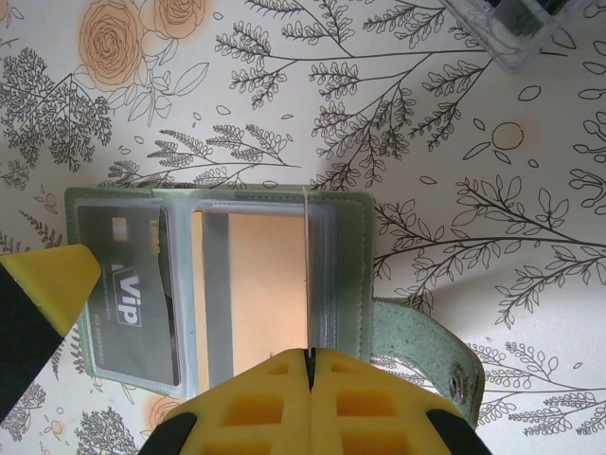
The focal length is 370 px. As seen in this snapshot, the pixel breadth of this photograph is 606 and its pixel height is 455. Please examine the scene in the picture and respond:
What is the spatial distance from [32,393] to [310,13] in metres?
0.274

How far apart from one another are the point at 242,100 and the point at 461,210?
0.309 feet

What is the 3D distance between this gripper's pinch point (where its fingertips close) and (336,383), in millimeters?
22

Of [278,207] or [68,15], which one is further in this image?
[68,15]

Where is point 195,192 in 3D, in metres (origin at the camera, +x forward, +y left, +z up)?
(0.162, 0.048, 0.015)

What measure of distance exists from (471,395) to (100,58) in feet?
0.682

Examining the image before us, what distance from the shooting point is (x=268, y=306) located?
0.147 meters

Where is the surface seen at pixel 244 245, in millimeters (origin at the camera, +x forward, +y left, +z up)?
(148, 24, -7)

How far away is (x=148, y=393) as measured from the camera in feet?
0.640

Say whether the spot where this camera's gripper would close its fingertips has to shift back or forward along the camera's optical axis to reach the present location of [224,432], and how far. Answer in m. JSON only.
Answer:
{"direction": "back", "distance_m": 0.034}

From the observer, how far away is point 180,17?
0.154 m

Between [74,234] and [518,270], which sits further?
[74,234]

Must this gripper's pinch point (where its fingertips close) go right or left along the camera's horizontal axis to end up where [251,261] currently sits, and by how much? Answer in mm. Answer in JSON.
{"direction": "left", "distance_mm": 23}

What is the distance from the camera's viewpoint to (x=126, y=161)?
0.177 metres

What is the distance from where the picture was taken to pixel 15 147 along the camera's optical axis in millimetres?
204

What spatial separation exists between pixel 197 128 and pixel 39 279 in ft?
0.273

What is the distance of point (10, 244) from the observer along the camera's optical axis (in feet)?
0.717

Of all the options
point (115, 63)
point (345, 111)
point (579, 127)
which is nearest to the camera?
point (579, 127)

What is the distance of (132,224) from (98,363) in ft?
0.274

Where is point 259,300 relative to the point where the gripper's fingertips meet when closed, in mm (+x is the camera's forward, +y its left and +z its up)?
(55, 20, 6)

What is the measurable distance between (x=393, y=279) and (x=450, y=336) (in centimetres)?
2.8

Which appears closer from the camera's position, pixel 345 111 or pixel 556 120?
pixel 556 120

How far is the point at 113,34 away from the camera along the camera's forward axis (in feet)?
0.552

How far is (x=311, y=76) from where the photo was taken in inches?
5.44

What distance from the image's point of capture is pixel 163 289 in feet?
0.551

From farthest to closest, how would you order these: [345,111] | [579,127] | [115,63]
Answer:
[115,63]
[345,111]
[579,127]

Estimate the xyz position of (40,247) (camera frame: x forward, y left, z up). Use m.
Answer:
(0.210, 0.152, -0.012)
